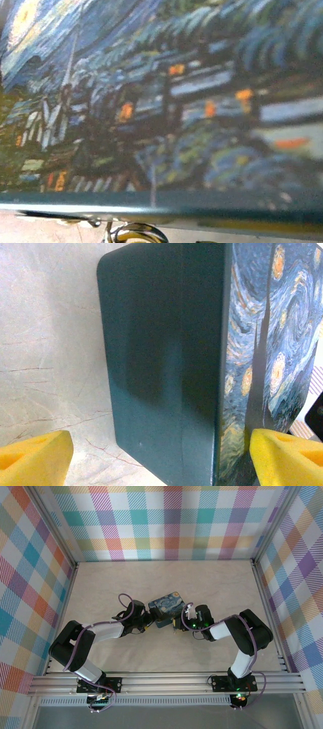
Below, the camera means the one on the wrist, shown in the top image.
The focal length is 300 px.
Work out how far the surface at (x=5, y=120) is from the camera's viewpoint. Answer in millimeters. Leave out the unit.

80

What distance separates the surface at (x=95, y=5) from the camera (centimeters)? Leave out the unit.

6.5

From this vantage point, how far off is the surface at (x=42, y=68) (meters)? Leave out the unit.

0.074

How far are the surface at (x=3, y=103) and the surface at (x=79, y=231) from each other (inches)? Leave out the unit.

4.0

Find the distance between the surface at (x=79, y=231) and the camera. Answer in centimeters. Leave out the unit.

16.2

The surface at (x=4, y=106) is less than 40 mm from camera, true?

no

